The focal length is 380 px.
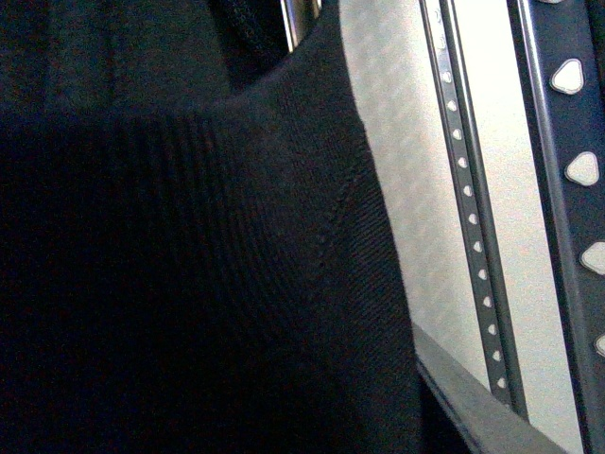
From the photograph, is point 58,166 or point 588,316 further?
point 588,316

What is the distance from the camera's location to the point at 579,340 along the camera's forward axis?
0.23 m

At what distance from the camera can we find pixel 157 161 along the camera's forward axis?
0.253 ft

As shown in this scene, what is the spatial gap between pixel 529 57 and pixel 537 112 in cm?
3.0

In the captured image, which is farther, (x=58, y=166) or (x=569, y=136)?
(x=569, y=136)

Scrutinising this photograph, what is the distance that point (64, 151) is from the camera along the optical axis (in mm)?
75

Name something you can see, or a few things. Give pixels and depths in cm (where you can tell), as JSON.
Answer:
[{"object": "cloth", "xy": [188, 265]}, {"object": "rail", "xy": [567, 188], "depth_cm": 21.0}]

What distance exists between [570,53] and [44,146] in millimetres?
243

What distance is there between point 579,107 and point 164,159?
22.1 centimetres

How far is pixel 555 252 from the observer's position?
225 mm

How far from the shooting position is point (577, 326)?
0.743 feet

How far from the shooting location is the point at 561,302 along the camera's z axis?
0.23 metres

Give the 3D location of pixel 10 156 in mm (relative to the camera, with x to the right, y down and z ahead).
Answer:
(-58, -15, 74)

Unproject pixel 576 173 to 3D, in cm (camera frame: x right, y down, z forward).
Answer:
(15.1, -3.2, 20.6)

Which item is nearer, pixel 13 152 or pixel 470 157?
pixel 13 152

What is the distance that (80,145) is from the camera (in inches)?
2.98

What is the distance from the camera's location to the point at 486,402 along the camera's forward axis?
67 millimetres

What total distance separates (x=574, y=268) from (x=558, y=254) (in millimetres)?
11
